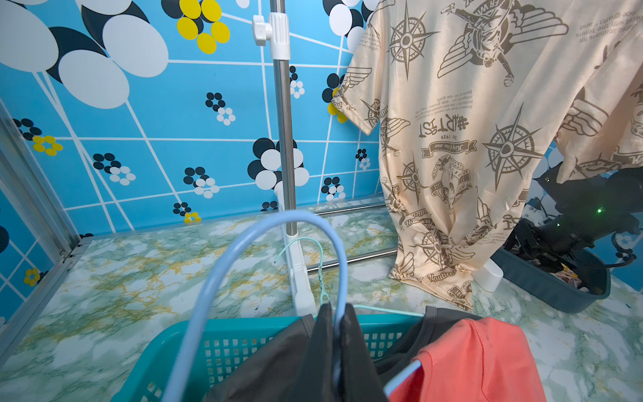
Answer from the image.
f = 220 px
Check if pixel 478,302 is closer to camera than pixel 484,356.

no

Let me know how far beyond pixel 205,379 pixel 309,187 sits along the viewing direction.

approximately 402 millimeters

How far back from the lens is pixel 129,386?

approximately 211 millimeters

How far apart are pixel 175,219 and pixel 484,356 in real space, point to point?

approximately 662 millimeters

What's the distance from my viewpoint to pixel 175,219?

approximately 578 millimeters

what depth is pixel 443,243 at

approximately 514 millimeters

how far is it pixel 129,386 to pixel 478,302

approximately 534 millimeters

